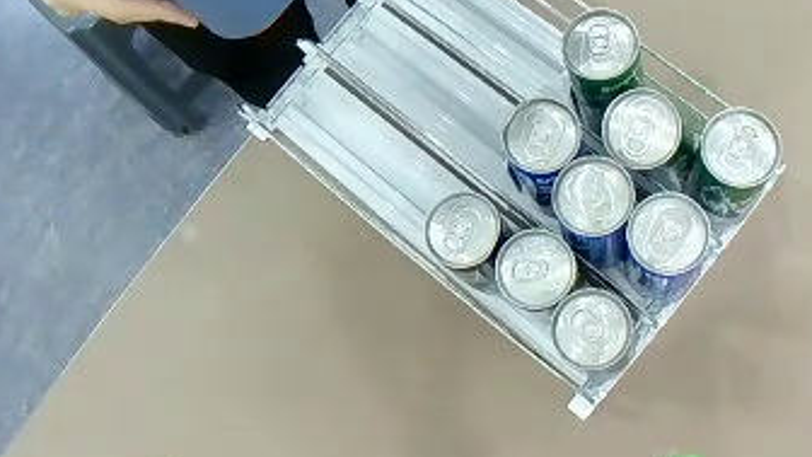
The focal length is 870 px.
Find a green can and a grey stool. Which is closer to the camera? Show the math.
Green can: pixel (740, 143), depth ≈ 51.9 cm
Grey stool: pixel (151, 93), depth ≈ 164.4 cm
Comparison: 51.9 < 164.4
Closer: green can
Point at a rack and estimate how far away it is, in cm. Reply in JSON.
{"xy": [397, 107], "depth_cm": 72.7}
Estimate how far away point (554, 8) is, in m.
0.717
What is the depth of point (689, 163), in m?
0.574
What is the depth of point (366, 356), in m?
0.692
